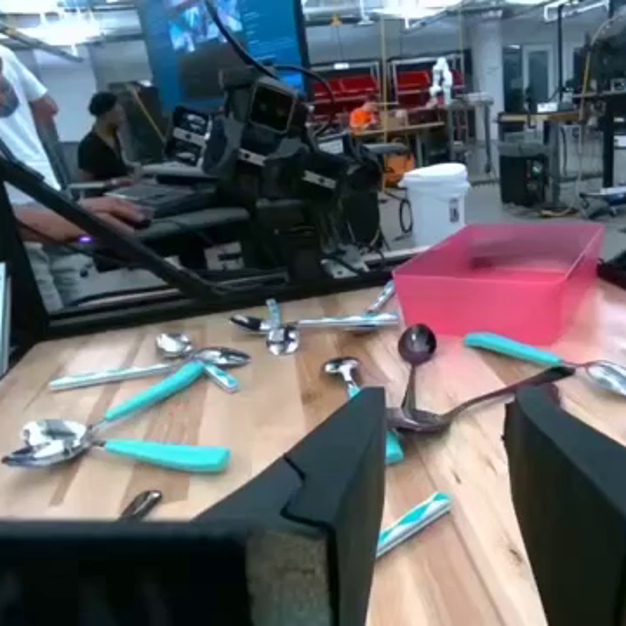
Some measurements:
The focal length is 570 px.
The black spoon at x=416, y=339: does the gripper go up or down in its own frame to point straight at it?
down
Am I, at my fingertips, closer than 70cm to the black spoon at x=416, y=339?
yes
